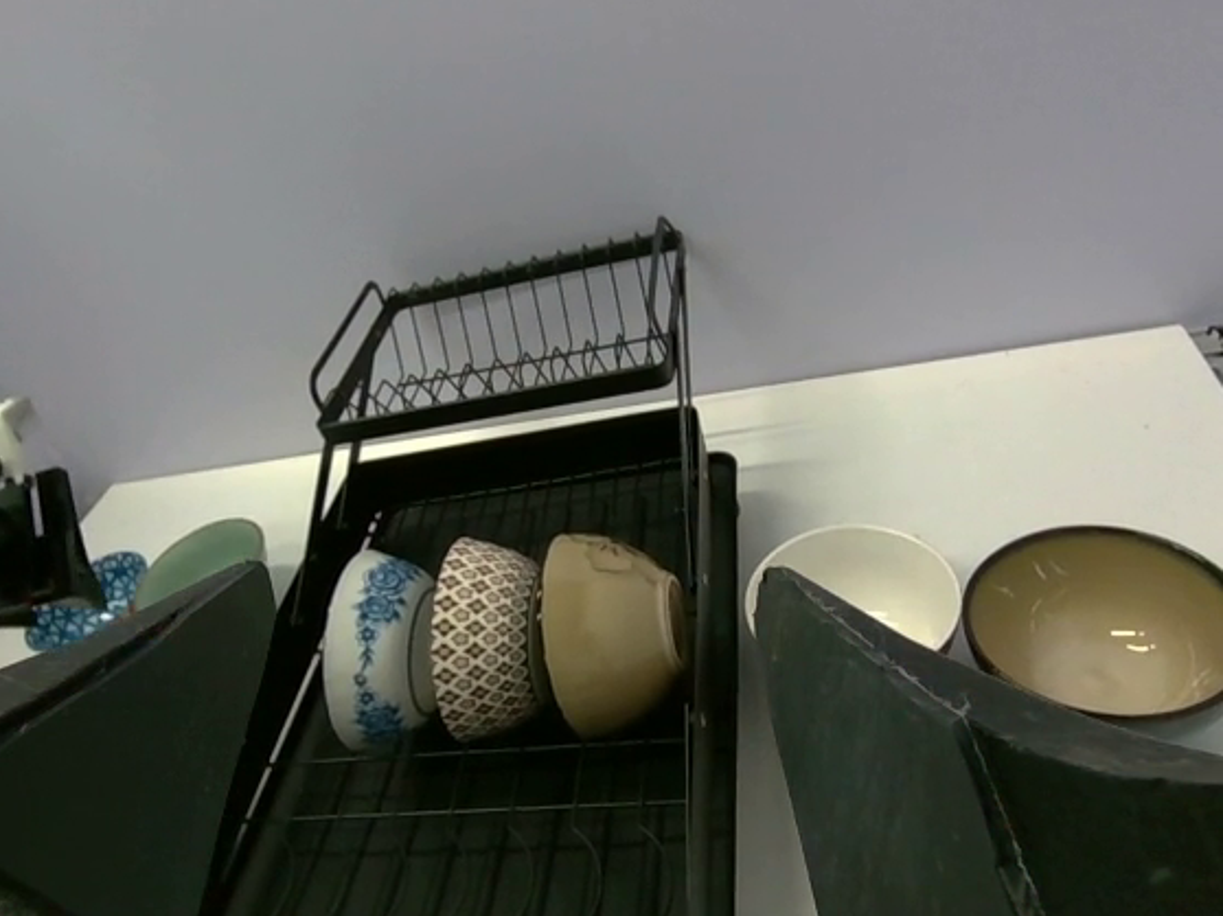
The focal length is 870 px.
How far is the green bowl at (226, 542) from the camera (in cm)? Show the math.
Actual size: about 11.6 cm
Opposite edges: (143, 578), (261, 531)
Size in the image = sqrt((261 - 143)^2 + (578 - 531)^2) = 127 px
Distance = focal length * actual size / size in the image = 870 * 11.6 / 127 = 79.5 cm
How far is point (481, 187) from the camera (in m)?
0.699
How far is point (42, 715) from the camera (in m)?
0.083
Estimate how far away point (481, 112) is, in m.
0.659
